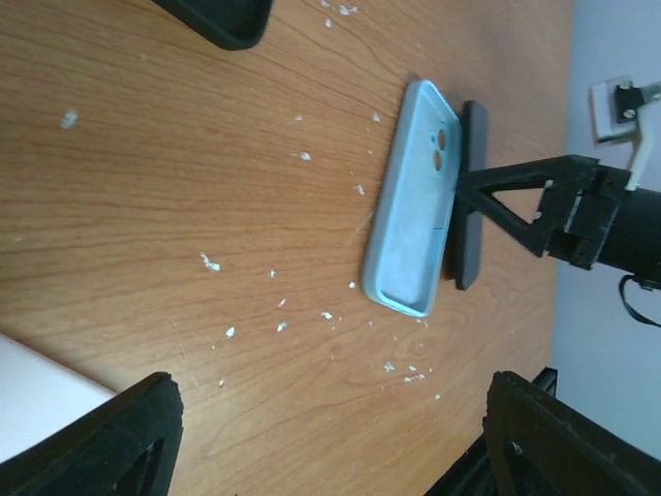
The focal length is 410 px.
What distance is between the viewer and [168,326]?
5.94 inches

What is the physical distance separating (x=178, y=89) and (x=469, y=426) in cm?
39.4

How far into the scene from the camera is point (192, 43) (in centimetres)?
15.0

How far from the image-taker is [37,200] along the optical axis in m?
0.117

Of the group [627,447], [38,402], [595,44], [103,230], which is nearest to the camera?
[627,447]

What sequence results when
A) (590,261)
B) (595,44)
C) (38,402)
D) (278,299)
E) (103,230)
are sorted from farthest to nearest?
(595,44) → (590,261) → (278,299) → (103,230) → (38,402)

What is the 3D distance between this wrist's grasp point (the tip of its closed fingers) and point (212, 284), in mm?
86

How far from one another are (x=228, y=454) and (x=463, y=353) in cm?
26.1

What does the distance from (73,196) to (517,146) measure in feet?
1.495

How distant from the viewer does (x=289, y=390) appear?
0.202 m

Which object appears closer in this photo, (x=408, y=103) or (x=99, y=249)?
(x=99, y=249)

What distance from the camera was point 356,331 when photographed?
0.795 ft

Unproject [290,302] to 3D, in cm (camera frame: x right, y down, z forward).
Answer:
(-1.8, 2.6, 19.8)

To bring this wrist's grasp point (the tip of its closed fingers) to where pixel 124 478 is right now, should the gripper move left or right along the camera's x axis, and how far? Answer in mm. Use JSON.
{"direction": "left", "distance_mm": 41}

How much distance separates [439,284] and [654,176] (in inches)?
20.05

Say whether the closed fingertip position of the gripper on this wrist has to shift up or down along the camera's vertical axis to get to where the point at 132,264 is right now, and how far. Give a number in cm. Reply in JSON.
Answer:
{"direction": "up", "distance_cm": 3.0}

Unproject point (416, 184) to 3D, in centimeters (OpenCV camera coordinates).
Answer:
(6.1, -4.4, 27.4)

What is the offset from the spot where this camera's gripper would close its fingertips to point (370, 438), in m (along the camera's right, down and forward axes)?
(0.027, 0.088, 0.166)

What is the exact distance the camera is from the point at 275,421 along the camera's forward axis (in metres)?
0.196

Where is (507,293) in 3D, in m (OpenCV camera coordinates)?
(0.208, 0.052, 0.464)

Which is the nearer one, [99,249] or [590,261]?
[99,249]

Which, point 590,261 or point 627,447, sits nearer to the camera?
point 627,447

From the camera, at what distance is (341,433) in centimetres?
23.7

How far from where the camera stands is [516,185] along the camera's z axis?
0.891ft

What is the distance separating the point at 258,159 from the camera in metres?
0.178

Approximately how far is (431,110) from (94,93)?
0.724 feet

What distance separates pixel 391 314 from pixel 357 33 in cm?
17.3
